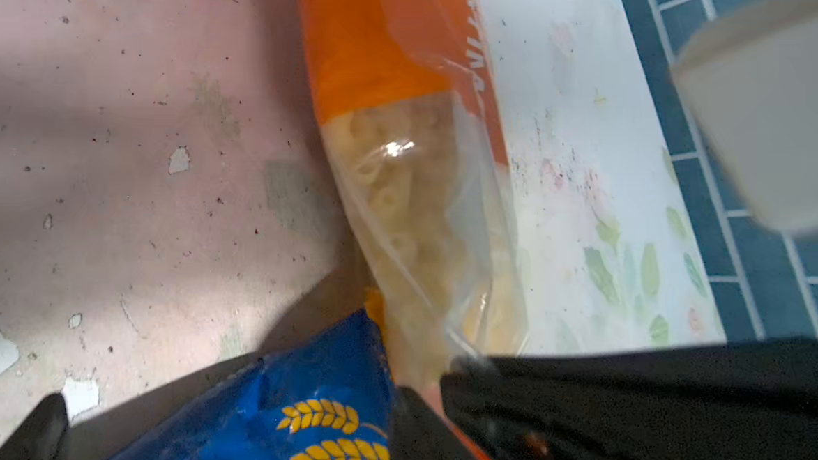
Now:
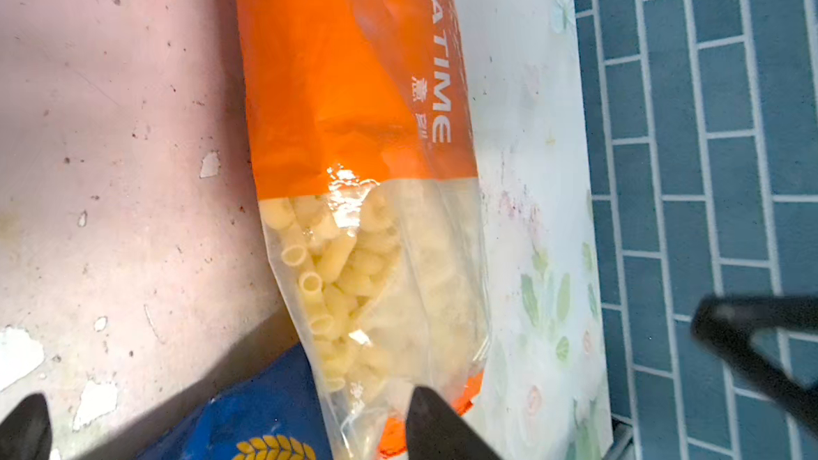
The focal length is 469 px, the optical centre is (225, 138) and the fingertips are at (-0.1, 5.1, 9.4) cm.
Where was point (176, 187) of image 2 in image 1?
[144, 185]
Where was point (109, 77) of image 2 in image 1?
[63, 88]
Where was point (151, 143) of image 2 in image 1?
[113, 146]
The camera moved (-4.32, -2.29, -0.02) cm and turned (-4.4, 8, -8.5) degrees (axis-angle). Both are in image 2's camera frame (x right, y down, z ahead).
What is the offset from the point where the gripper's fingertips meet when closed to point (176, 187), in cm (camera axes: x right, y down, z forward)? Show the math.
Same point in image 1: (144, 185)
Lens distortion: small
Without the rotation = (144, 185) rotated by (4.4, -8, 8.5) degrees = (71, 132)
Shift in x = 71 - 176 = -105 px
Pixels from centre = 71 - 225 = -154 px
Depth = (focal length × move right - pixels from centre × move ahead) / shift = (469 × (-4.32) - (-154) × (-0.02)) / (-105) = (-2026.08 - 3.08) / (-105) = -2029.16 / (-105) = 19.3 cm
Right of the camera = (x - centre x) × depth / focal length = (176 - 225) × 19.3 / 469 = -2.0 cm
Down from the camera = (y - centre y) × depth / focal length = (187 - 138) × 19.3 / 469 = 2.0 cm
Offset = (right, down, depth) - fingertips = (-2.0, 2.0, 19.3) - (-0.1, 5.1, 9.4) = (-1.9, -3.1, 9.9) cm
Is that point where the fingertips would close? no
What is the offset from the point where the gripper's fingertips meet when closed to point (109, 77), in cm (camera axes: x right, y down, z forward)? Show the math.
Same point in image 1: (63, 88)
Lens distortion: small
Without the rotation = (63, 88) rotated by (4.4, -8, 8.5) degrees = (-4, 17)
Shift in x = -4 - 109 = -113 px
Pixels from centre = -4 - 225 = -229 px
Depth = (focal length × move right - pixels from centre × move ahead) / shift = (469 × (-4.32) - (-229) × (-0.02)) / (-113) = (-2026.08 - 4.58) / (-113) = -2030.66 / (-113) = 18.0 cm
Right of the camera = (x - centre x) × depth / focal length = (109 - 225) × 18.0 / 469 = -4.5 cm
Down from the camera = (y - centre y) × depth / focal length = (77 - 138) × 18.0 / 469 = -2.3 cm
Offset = (right, down, depth) - fingertips = (-4.5, -2.3, 18.0) - (-0.1, 5.1, 9.4) = (-4.4, -7.4, 8.6) cm
Is that point where the fingertips would close? no
